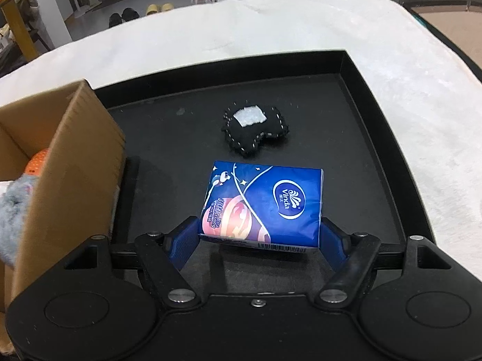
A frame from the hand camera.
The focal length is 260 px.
Input: If the black felt toy is ranked as more distant from the camera than the blue tissue pack, is that ranking correct or wrong?
(A) wrong (B) correct
Output: B
Input: Moving straight from the camera at a steady speed, which of the blue tissue pack or the black felt toy would be reached later?
(A) the blue tissue pack (B) the black felt toy
Output: B
Input: If the screen darkens row by row starting at the top, which of the blue tissue pack or the black felt toy goes dark first?
(A) the blue tissue pack (B) the black felt toy
Output: B
Input: If this photo were flipped horizontally, which side would the cardboard box located at column 67, row 120 be on, right or left?
(A) right (B) left
Output: A
Input: Tapping the white cloth located at column 465, row 153 on its left edge sends it which way, toward the centre or away from the centre of the image?
(A) toward the centre (B) away from the centre
Output: B
